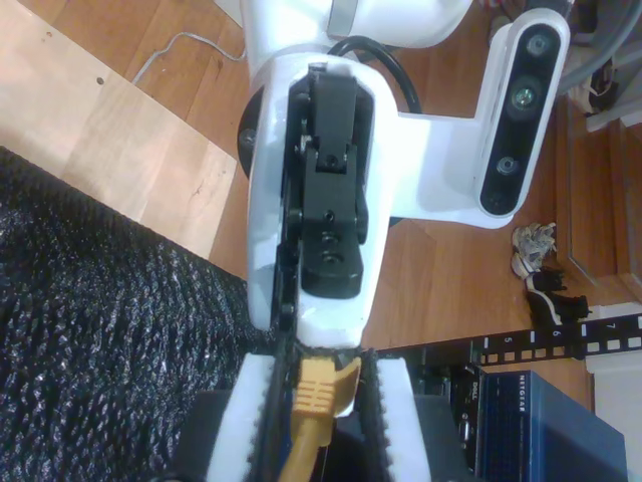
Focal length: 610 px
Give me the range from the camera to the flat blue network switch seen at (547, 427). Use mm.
About 516 millimeters
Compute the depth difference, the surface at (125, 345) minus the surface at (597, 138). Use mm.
About -3062 millimeters
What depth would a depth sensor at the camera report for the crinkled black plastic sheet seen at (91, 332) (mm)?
About 477 millimeters
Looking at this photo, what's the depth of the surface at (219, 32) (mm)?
About 1995 millimeters
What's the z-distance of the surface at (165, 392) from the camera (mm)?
About 515 millimeters
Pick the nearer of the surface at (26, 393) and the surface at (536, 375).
The surface at (26, 393)
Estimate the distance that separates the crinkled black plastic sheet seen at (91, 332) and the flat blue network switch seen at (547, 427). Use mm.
About 379 millimeters
